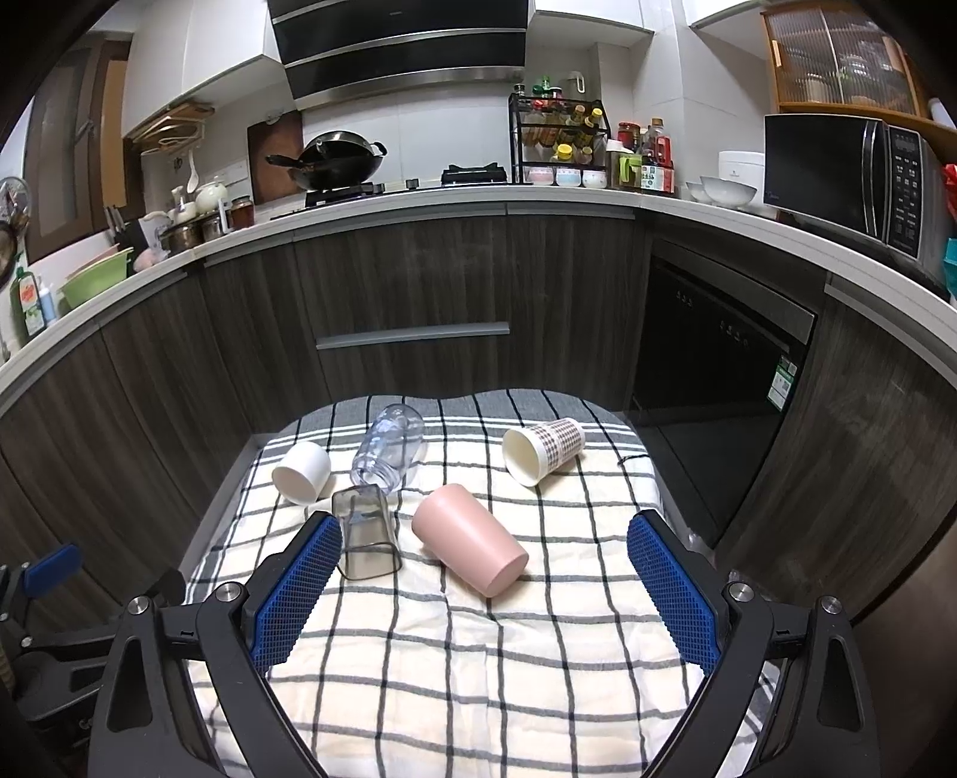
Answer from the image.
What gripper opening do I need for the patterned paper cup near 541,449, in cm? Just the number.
6.6
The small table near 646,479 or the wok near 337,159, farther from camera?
wok
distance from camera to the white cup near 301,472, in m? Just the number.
0.404
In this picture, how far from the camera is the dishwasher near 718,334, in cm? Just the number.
64.2
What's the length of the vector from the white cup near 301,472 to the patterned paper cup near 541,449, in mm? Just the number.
290
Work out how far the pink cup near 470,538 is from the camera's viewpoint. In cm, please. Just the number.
32.6
